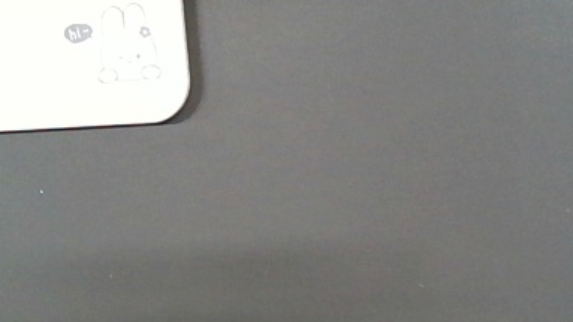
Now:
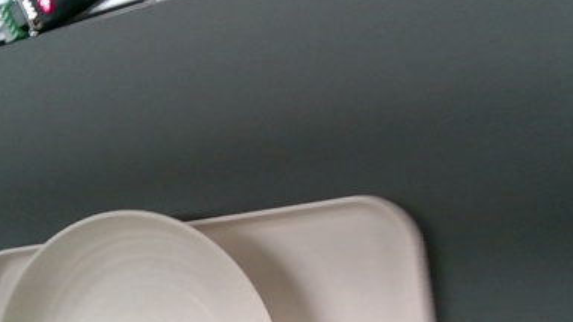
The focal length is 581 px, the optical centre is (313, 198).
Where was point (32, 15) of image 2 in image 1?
out of view
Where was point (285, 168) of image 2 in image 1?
out of view
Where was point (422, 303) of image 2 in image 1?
out of view
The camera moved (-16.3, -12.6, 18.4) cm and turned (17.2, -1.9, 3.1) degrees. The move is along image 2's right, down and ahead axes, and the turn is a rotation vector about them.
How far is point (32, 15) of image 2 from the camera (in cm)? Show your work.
Same point in image 1: out of view, so can't triangulate
Estimated depth: about 41.1 cm
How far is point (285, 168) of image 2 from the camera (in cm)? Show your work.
Same point in image 1: out of view, so can't triangulate
Estimated depth: about 35.4 cm
